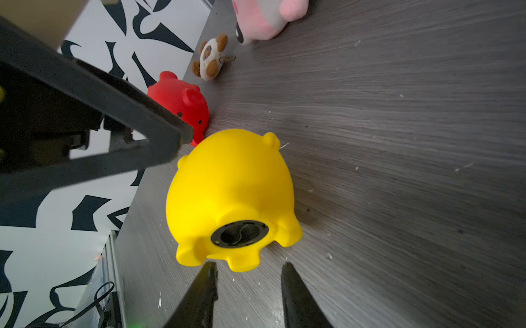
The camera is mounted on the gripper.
[request] Distance from the jaw tips to the red pig along the approach axis? Tell me briefly.
[reply] 0.239m forward.
[request] Should the TCP slide left or right to align with the red pig? Tell me briefly.
[reply] It's left for the red pig.
[request] How far are the gripper fingertips from the yellow piggy bank? Tell me briefly.
[reply] Distance is 0.040m.
[request] Which way in the onboard image, up or down, gets the tool pointing at the red pig? Tell me briefly.
[reply] Go up.
